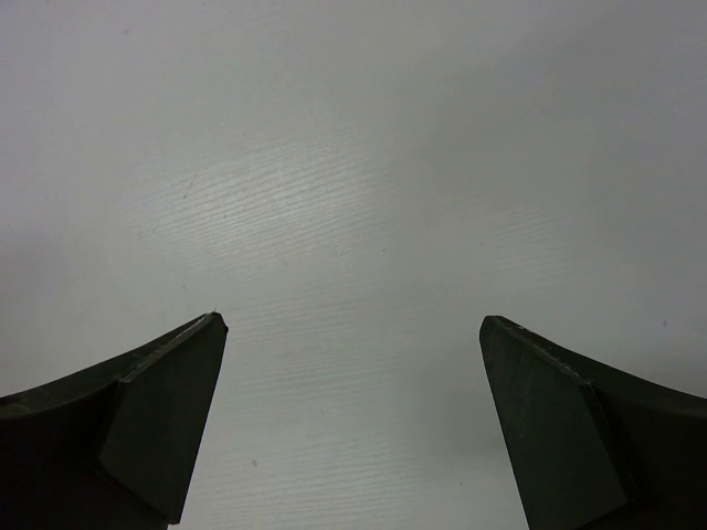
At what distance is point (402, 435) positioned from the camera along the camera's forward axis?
273 mm

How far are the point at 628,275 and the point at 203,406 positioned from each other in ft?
0.767

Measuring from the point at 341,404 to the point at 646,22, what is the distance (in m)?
0.290

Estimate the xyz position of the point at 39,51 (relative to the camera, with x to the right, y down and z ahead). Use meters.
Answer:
(-0.254, -0.173, 0.352)

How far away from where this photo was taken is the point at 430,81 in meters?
0.274

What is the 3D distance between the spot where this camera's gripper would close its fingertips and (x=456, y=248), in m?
0.139

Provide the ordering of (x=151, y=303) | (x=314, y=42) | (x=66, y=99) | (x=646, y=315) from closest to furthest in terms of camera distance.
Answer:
(x=646, y=315) → (x=314, y=42) → (x=151, y=303) → (x=66, y=99)

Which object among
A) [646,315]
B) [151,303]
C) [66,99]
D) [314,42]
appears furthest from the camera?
[66,99]

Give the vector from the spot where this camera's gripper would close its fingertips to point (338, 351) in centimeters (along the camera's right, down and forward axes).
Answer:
(-0.7, 3.7, 13.5)

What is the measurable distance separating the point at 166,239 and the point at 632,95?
0.315m

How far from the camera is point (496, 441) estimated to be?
25.9 cm

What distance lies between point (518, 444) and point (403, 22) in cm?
26.2

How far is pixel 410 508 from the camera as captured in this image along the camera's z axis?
0.271 metres

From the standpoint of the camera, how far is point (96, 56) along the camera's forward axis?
0.338 meters

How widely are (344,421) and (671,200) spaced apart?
0.233 meters

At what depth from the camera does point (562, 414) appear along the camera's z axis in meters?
0.090

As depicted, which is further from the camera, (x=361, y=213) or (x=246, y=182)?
(x=246, y=182)

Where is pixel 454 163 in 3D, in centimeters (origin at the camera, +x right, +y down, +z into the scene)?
(6.5, -6.1, 26.9)

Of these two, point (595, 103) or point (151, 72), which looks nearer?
point (595, 103)

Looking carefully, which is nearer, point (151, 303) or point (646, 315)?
point (646, 315)

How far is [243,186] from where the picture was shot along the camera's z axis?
304 millimetres

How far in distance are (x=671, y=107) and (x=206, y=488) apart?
38.0 centimetres

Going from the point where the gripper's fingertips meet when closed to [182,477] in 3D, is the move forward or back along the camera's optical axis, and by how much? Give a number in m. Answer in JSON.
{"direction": "back", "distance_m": 0.035}

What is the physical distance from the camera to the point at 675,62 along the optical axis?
0.240 metres

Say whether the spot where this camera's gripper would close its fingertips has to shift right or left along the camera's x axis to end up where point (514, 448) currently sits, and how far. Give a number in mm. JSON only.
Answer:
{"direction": "right", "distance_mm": 45}

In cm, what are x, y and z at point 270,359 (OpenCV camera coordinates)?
(-5.4, 6.5, 29.6)

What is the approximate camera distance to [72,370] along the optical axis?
337 millimetres
